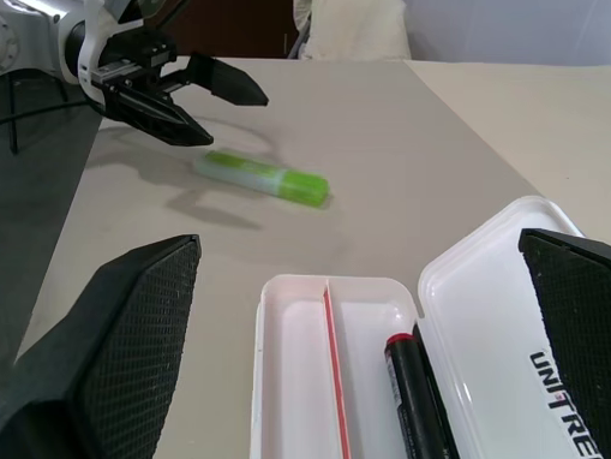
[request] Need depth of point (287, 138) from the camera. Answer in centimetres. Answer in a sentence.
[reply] The estimated depth of point (287, 138) from the camera is 46.9 cm.
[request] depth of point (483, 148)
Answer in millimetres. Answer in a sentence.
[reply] The camera is separated from point (483, 148) by 482 mm.
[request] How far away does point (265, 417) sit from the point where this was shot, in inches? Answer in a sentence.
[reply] Point (265, 417) is at a depth of 9.2 in.
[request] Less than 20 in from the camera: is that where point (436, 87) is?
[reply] No.
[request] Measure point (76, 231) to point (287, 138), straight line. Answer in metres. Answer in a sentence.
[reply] The direct distance between point (76, 231) and point (287, 138) works out to 0.213 m.
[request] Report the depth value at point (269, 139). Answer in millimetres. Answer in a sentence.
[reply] The range from the camera to point (269, 139) is 463 mm.
